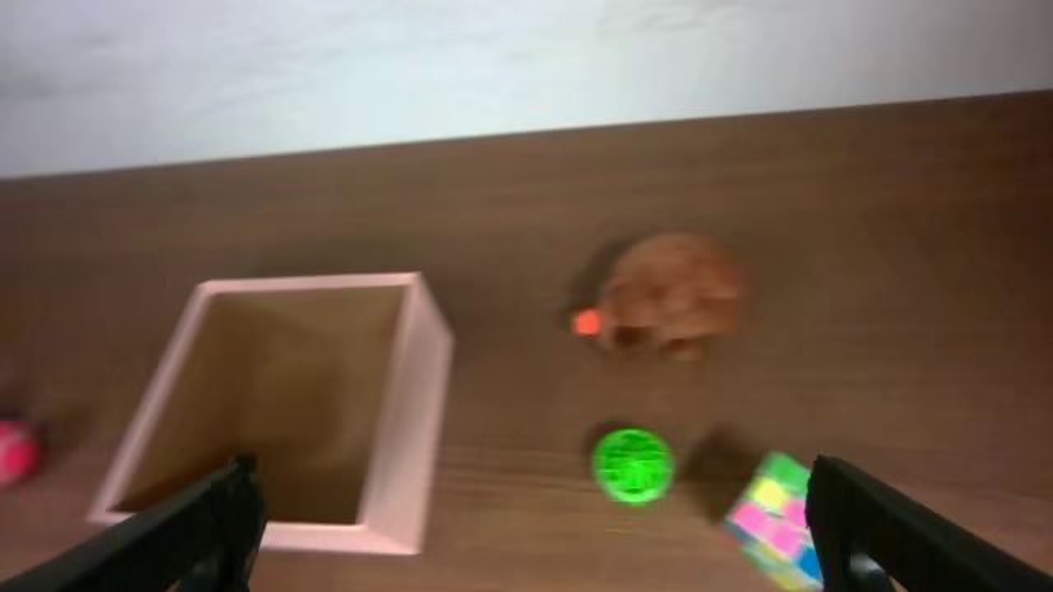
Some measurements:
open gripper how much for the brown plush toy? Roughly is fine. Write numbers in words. one hundred three millimetres
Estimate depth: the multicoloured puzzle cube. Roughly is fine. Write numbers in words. three hundred twenty-one millimetres
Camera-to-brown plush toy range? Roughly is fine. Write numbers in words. three hundred ninety-seven millimetres
